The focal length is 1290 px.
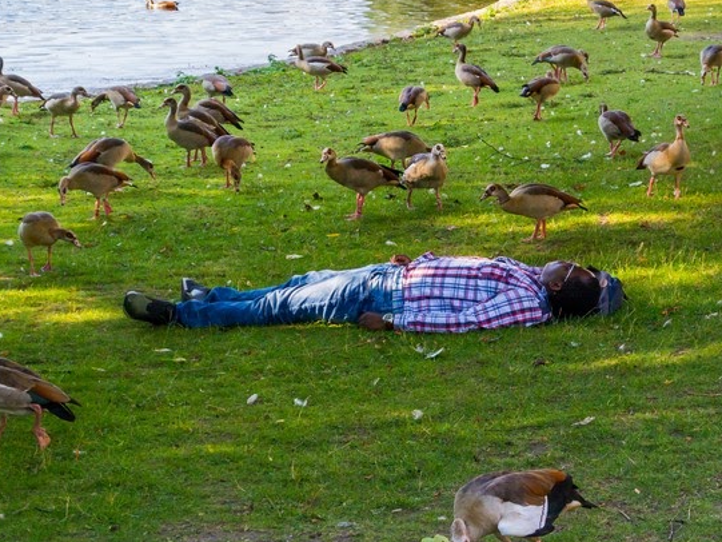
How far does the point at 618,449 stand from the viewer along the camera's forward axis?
9.17 meters

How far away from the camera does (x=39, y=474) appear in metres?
9.21

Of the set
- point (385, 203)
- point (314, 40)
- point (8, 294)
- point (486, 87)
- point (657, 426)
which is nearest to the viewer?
point (657, 426)

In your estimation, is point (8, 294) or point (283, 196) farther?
point (283, 196)

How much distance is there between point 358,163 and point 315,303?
3.20 m

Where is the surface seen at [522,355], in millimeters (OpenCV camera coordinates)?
(1389, 729, 11182)

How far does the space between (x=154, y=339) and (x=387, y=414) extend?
2.93 metres

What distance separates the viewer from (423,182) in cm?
1523

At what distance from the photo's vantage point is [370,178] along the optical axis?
49.4 ft

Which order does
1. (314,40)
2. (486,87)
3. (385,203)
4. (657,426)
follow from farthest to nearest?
(314,40)
(486,87)
(385,203)
(657,426)

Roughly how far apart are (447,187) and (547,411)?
6950 mm

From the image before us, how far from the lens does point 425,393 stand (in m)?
10.5

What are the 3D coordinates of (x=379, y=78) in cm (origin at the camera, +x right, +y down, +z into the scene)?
(37, -382, 2560)

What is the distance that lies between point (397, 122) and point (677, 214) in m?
7.17

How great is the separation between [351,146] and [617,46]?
893cm

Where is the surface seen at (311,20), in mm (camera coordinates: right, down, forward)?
(-1476, -7479, 38528)

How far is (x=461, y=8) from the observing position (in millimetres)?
39068

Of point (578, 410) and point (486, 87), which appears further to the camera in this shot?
point (486, 87)

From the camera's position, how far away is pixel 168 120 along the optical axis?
1852cm

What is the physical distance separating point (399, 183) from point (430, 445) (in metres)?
6.17

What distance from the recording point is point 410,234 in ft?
48.8

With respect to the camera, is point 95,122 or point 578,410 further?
point 95,122

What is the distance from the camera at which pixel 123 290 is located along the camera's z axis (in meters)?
13.5
